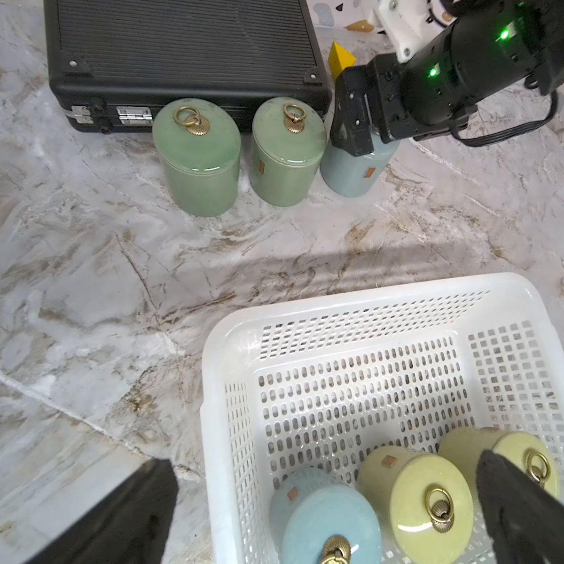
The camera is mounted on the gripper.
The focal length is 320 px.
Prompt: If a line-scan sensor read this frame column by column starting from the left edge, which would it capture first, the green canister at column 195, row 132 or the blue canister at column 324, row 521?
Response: The green canister

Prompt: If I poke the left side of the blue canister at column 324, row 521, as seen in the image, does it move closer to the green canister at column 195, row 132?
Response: No

